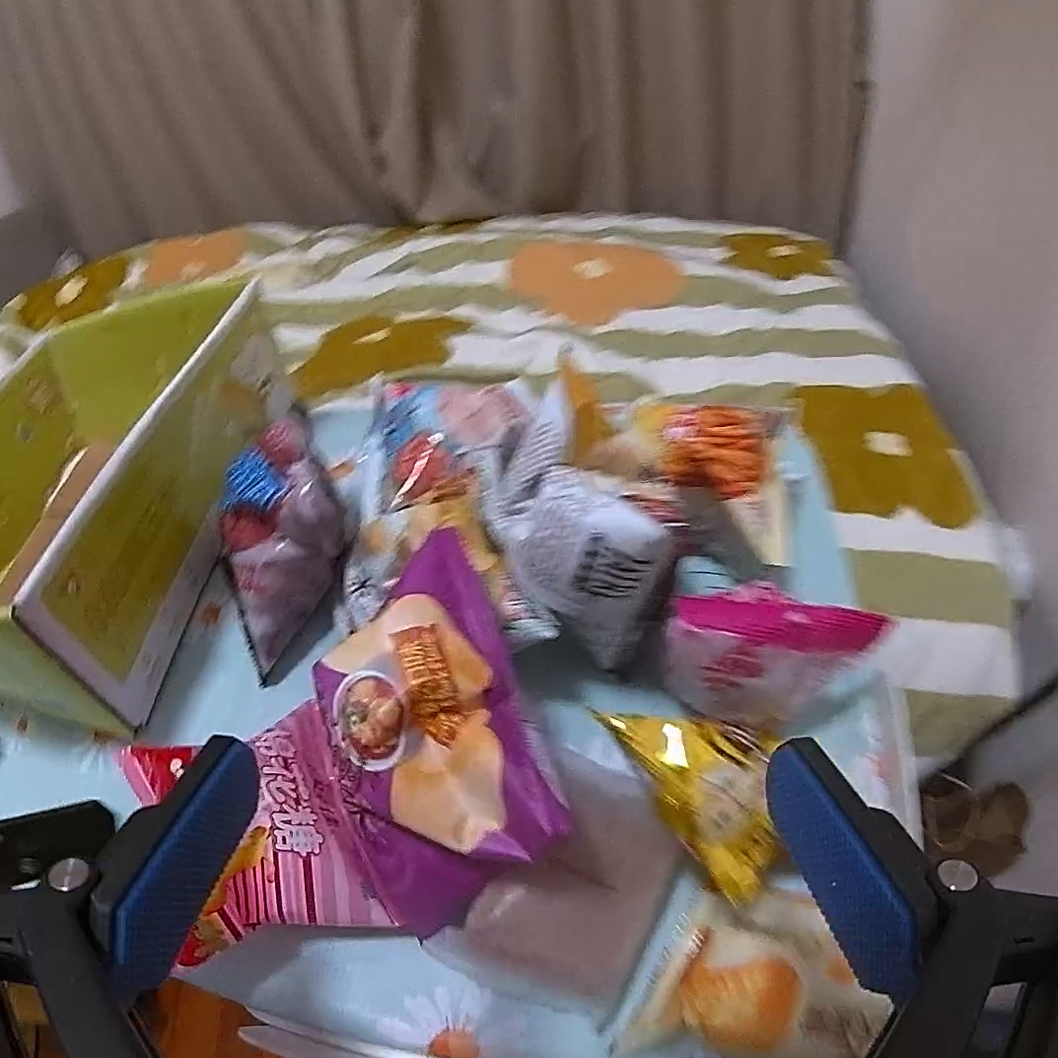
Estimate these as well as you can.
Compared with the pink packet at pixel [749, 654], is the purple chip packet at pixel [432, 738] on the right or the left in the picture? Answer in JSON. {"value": "left"}
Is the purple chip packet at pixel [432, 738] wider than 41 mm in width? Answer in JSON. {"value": true}
